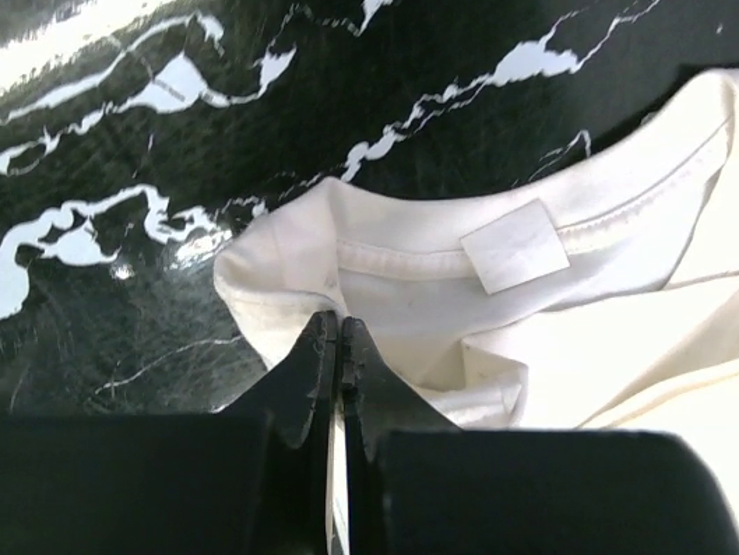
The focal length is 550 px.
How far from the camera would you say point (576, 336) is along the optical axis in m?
0.211

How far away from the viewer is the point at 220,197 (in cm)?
17.2

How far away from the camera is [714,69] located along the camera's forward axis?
0.179 metres

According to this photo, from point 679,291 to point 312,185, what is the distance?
0.145 metres

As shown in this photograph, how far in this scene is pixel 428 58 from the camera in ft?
0.536

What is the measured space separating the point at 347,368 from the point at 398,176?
0.090 meters

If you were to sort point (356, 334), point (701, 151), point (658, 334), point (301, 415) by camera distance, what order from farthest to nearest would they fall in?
point (658, 334), point (701, 151), point (356, 334), point (301, 415)

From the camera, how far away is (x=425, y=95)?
0.168 metres

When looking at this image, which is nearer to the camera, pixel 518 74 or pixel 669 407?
pixel 518 74

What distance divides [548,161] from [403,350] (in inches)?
3.29

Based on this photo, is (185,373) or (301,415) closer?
(301,415)

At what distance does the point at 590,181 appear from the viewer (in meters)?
0.185

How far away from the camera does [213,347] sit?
19.7cm

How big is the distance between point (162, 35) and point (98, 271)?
0.079 metres

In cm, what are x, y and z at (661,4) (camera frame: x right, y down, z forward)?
(9.0, -8.4, 16.8)

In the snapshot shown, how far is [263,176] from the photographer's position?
0.172 meters

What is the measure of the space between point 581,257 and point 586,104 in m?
0.053

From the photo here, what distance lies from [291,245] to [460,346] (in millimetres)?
75

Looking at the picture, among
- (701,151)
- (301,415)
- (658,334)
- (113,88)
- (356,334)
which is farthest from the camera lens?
(658,334)

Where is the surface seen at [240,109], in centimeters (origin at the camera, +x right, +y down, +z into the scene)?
(-3.9, -5.1, 16.1)

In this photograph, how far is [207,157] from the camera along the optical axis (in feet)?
0.545

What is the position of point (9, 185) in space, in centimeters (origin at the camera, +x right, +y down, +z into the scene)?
(-11.0, -2.8, 16.0)

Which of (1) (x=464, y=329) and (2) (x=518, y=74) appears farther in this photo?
(1) (x=464, y=329)
